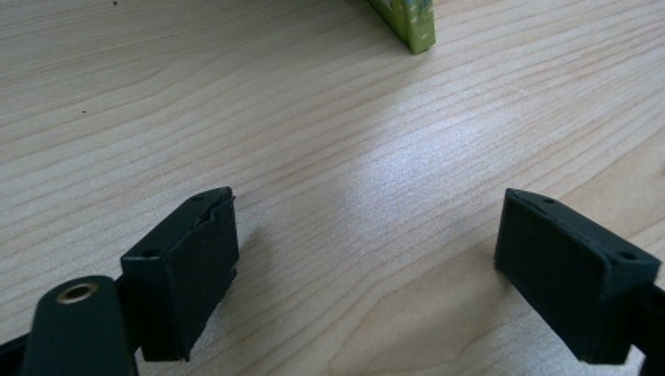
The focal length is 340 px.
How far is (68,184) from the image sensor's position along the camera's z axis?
11.3 cm

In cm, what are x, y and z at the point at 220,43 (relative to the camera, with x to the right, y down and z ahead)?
(-4.9, -6.3, 14.6)

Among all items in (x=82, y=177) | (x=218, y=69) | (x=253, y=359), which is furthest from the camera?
(x=218, y=69)

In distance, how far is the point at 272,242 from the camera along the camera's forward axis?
103mm

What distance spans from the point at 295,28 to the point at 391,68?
0.156 feet

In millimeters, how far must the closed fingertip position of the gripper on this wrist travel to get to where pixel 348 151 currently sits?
22

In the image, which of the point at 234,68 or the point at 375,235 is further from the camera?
the point at 234,68

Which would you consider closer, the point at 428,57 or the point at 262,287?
the point at 262,287

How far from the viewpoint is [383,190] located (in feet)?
0.367

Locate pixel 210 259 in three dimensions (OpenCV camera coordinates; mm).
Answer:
(-27, 16, 76)

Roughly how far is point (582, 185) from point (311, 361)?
103mm

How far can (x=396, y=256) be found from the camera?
101 mm

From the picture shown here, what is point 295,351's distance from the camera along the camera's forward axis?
0.292ft

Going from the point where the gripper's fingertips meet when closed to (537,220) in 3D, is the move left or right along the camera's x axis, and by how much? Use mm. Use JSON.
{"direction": "right", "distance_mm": 32}

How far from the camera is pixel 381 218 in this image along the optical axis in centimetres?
10.7

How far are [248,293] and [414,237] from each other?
52mm

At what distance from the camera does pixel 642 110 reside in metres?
0.128

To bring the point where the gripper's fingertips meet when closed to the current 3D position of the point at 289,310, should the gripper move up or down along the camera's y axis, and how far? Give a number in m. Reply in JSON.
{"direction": "down", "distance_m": 0.027}

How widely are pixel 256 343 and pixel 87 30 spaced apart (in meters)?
0.155

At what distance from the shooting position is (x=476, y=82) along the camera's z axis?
0.443 feet

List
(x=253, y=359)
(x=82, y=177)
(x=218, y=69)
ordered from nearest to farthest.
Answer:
(x=253, y=359) → (x=82, y=177) → (x=218, y=69)

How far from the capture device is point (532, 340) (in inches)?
3.55

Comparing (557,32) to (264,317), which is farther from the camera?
(557,32)

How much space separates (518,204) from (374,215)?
43mm

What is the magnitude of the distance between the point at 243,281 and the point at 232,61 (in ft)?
0.301

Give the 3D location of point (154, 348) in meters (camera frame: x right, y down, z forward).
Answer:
(-0.035, 0.031, 0.066)

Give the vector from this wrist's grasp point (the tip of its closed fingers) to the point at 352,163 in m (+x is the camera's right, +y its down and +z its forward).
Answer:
(-0.004, -0.015, 0.004)
